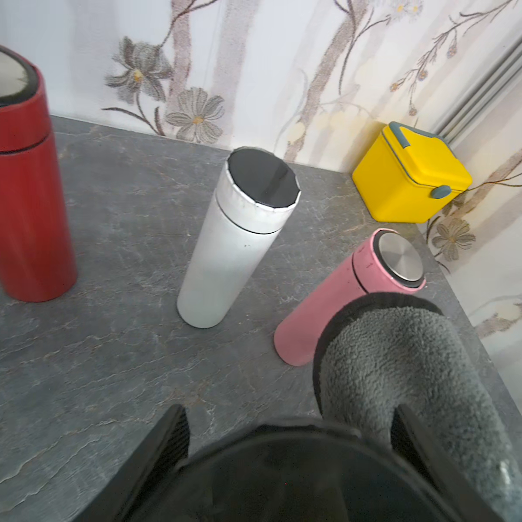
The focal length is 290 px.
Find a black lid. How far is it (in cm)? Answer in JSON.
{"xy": [261, 172], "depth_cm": 22.9}
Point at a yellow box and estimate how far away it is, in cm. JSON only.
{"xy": [409, 175], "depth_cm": 59.6}
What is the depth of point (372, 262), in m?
0.251
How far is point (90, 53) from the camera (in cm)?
41.6
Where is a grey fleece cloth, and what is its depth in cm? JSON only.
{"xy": [395, 359], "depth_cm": 12.4}
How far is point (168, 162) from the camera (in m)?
0.487
